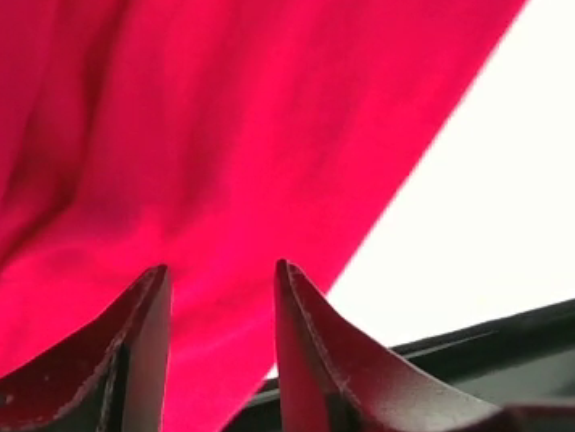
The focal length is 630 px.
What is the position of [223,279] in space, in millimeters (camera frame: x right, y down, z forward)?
(-18, 17, 170)

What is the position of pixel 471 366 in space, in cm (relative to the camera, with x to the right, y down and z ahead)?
(8.0, 6.6, 28.6)

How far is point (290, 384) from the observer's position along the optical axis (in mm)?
119

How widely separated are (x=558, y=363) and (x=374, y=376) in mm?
262

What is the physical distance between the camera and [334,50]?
0.151 m

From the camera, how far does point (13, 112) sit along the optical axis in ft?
0.393

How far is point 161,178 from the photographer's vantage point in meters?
0.142

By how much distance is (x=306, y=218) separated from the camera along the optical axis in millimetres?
167

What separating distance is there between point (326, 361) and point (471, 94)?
0.122 metres

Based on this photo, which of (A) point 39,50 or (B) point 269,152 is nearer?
(A) point 39,50

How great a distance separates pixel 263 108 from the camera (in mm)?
146

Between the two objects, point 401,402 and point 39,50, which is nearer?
point 401,402

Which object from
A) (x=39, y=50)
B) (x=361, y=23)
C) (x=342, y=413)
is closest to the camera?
(x=342, y=413)

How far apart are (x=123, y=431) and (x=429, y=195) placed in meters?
0.144

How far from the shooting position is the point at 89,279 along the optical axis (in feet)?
0.473

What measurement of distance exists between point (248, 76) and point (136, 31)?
0.028 metres

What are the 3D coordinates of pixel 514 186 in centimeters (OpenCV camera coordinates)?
(7.7, -1.0, 22.5)

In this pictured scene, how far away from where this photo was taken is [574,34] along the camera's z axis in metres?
0.194

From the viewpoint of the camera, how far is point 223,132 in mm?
144

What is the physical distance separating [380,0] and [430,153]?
59 millimetres

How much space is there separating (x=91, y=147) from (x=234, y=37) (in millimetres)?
39

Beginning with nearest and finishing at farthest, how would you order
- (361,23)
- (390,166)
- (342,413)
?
(342,413)
(361,23)
(390,166)

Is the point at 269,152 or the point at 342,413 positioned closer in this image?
the point at 342,413
